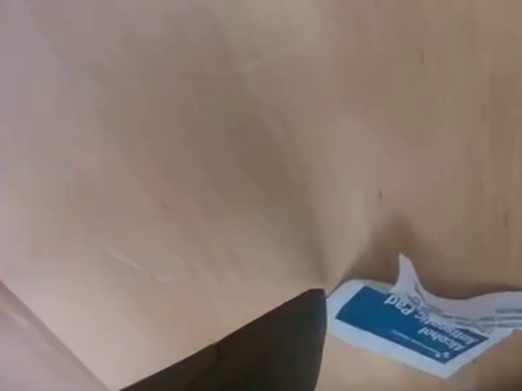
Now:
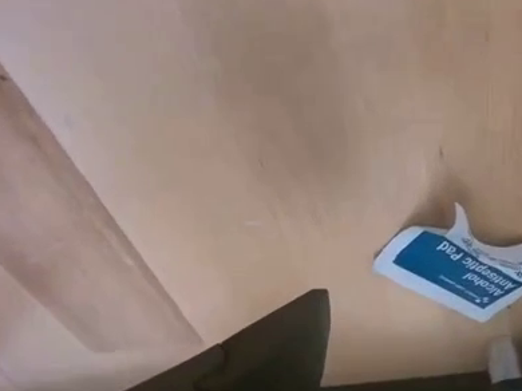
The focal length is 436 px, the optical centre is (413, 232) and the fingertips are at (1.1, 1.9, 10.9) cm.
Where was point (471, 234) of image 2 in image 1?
[420, 288]
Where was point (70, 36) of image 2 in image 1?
out of view
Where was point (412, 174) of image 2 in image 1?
[349, 222]
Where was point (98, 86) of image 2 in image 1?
out of view
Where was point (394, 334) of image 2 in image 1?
out of view
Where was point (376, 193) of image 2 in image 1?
[307, 243]
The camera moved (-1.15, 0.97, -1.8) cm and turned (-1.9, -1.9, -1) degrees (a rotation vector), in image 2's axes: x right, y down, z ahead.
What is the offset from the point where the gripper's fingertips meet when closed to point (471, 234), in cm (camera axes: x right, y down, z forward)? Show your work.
In image 1: (420, 288)
Lens distortion: small
Without the rotation = (420, 288) rotated by (1.9, 1.9, 1) degrees = (434, 274)
Shift in y = 274 - 234 = 40 px
Pixels from centre = 274 - 232 = 42 px
Depth = (focal length * move down - pixels from centre * move ahead) / shift = (436 * 0.97 - 42 * (-1.8)) / 40 = (422.92 - (-75.6)) / 40 = 498.52 / 40 = 12.5 cm
Right of the camera = (x - centre x) * depth / focal length = (471 - 413) * 12.5 / 436 = 1.7 cm
Down from the camera = (y - centre y) * depth / focal length = (234 - 232) * 12.5 / 436 = 0.1 cm
Offset = (right, down, depth) - fingertips = (1.7, 0.1, 12.5) - (1.1, 1.9, 10.9) = (0.6, -1.8, 1.6) cm
Is that point where the fingertips would close? no
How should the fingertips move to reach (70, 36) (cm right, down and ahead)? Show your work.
In image 1: out of view, so can't triangulate
Depth: about 9.5 cm
Right of the camera = (x - centre x) * depth / focal length = (70 - 413) * 9.5 / 436 = -7.5 cm
Down from the camera = (y - centre y) * depth / focal length = (36 - 232) * 9.5 / 436 = -4.3 cm
Offset = (right, down, depth) - fingertips = (-7.5, -4.3, 9.5) - (1.1, 1.9, 10.9) = (-8.6, -6.2, -1.4) cm
Is that point where the fingertips would close? no
